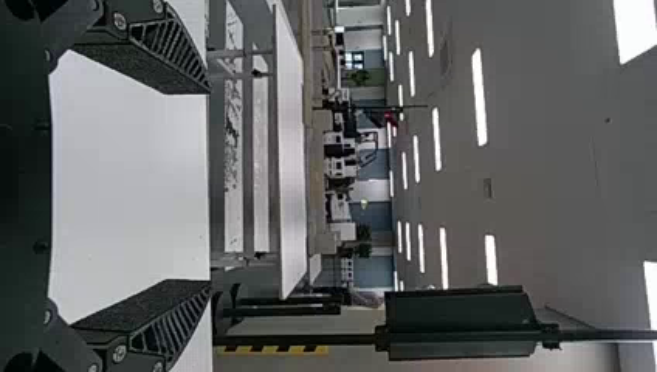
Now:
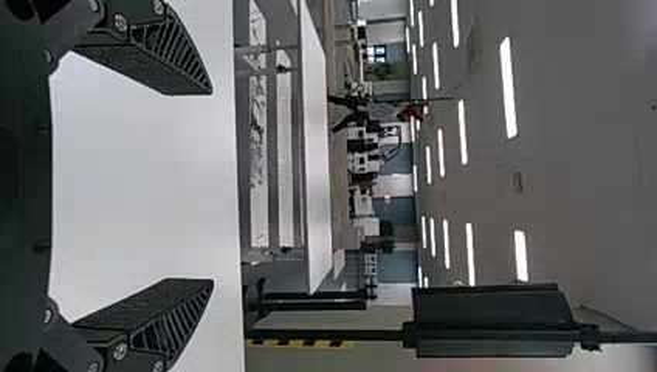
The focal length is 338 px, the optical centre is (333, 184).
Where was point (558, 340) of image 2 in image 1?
[522, 339]
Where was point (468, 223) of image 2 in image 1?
[442, 228]
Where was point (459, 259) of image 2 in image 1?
[433, 263]
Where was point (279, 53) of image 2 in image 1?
[256, 58]
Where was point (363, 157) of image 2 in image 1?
[340, 162]
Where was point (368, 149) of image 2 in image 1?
[345, 154]
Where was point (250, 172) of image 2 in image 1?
[224, 176]
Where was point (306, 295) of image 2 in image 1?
[279, 300]
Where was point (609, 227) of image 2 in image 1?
[571, 231]
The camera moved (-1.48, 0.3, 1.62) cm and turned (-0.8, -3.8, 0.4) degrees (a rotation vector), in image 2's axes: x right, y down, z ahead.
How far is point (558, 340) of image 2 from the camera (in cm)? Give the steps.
Match in image 1: (522, 339)
Lens distortion: small
With the camera's turn undone = (522, 339) rotated by (0.8, 3.8, -0.4) degrees = (552, 338)
Parallax in x = 552 - 558 = -6 px, too small to triangulate
Depth ≈ 146.4 cm
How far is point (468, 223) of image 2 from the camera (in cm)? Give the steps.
Match in image 1: (442, 228)
Lens distortion: small
With the camera's turn undone = (442, 228) rotated by (0.8, 3.8, -0.4) degrees = (467, 223)
Parallax in x = 467 - 468 = -1 px, too small to triangulate
Depth ≈ 652.3 cm
